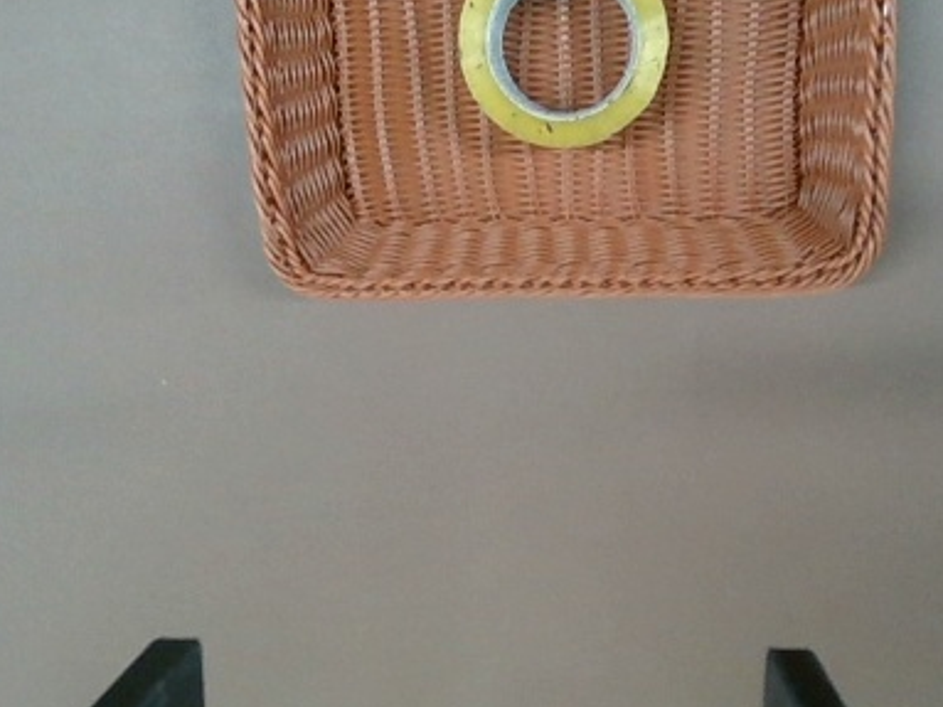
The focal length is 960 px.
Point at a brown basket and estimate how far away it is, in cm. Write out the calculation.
Position in the image: (306, 55)
Edge pixels: (242, 58), (894, 49)
Size in pixels = sqrt((894 - 242)^2 + (58 - 49)^2) = 652 px
True size: about 34.6 cm
Depth = focal length * true size / size in pixels = 960 * 34.6 / 652 = 50.9 cm
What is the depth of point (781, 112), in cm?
55.8
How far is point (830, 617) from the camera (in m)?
0.64
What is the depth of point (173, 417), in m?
0.63
